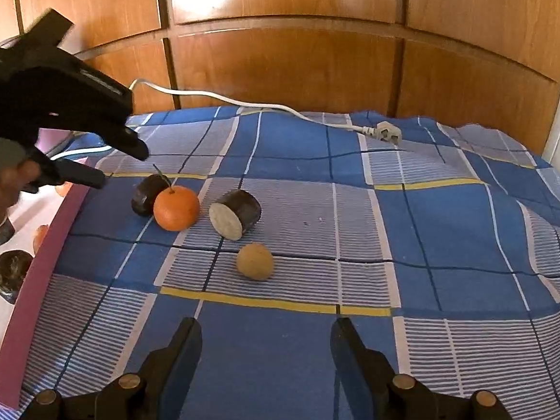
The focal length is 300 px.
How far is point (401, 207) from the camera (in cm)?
26.6
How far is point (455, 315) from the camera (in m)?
0.176
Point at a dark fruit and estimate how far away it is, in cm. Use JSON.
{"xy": [10, 269], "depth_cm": 17.7}
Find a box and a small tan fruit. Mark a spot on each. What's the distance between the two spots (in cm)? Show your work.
Box: pixel (32, 307), depth: about 17.0 cm
Small tan fruit: pixel (253, 261), depth: about 20.1 cm
Offset in the image plane: about 17.4 cm
Depth offset = 20.1 - 17.0 = 3.1 cm
Straight-line distance = sqrt(offset in the image plane^2 + depth offset^2) = sqrt(17.4^2 + 3.1^2) = 17.7 cm
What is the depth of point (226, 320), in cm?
18.6
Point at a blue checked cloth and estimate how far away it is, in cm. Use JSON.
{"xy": [440, 245], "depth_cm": 22.7}
